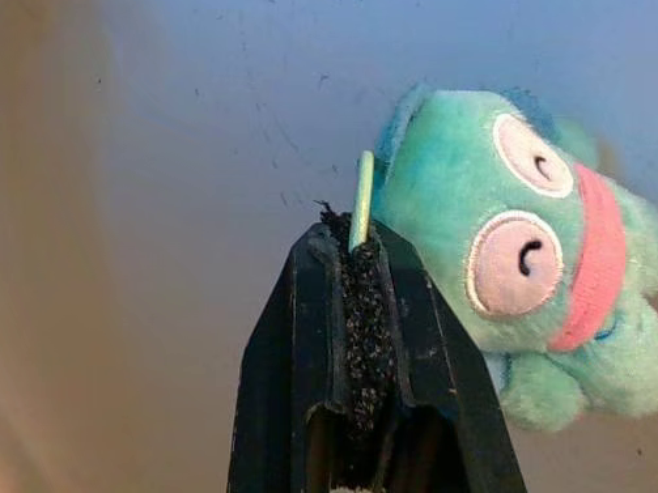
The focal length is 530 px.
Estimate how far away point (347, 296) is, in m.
0.08
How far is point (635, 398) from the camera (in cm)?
12.0
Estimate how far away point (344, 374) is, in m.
0.07
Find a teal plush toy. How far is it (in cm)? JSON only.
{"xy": [547, 258], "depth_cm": 11.0}
